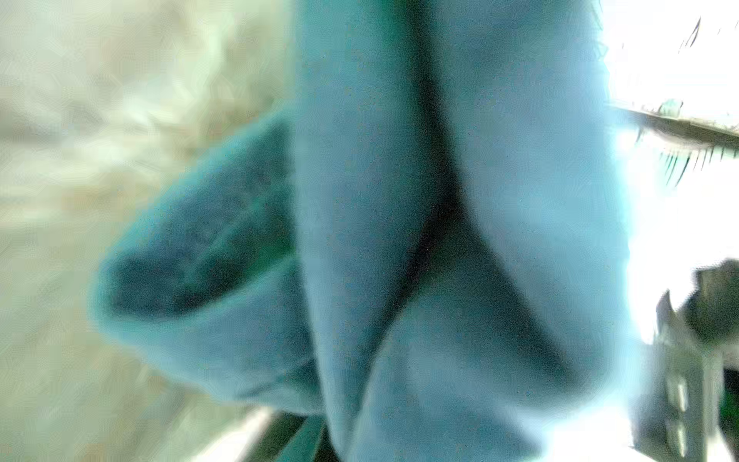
What's the 3D distance the spot at pixel (385, 437) to the spot at pixel (672, 72), in centimetres? Round it. Leave out the unit. 72
Give me the range from the camera to the spot at pixel (672, 72). Answer in centimetres. Round it. Leave out the unit. 45
Can you tell how far the spot at pixel (385, 437) is from the camera, in centimetres? Round it. Leave out the unit. 6
What depth does the camera see the spot at pixel (388, 434) at, in centimetres? Round it. Leave out the unit. 6
Does the spot at pixel (384, 410) fall at a range of less than 3 centimeters from the camera? no
How far does the spot at pixel (669, 401) lie from the point of view of this shot, in centimetres? Round it. Leave out the unit. 15
How far off is the spot at pixel (388, 434) from the spot at pixel (669, 401), in centimetres? Round it. Leave out the unit. 20
